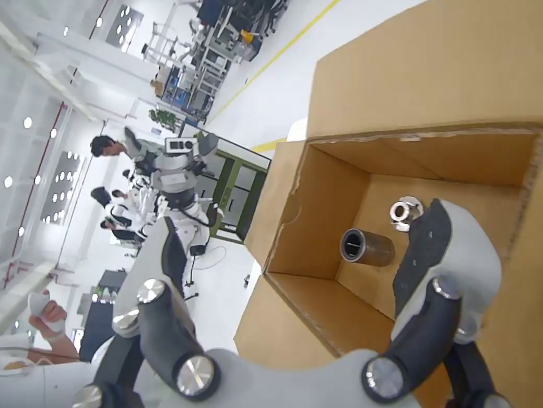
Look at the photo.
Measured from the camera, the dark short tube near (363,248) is 36.4 cm away.
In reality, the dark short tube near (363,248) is 4.7 cm wide.
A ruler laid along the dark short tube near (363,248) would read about 8.4 cm.
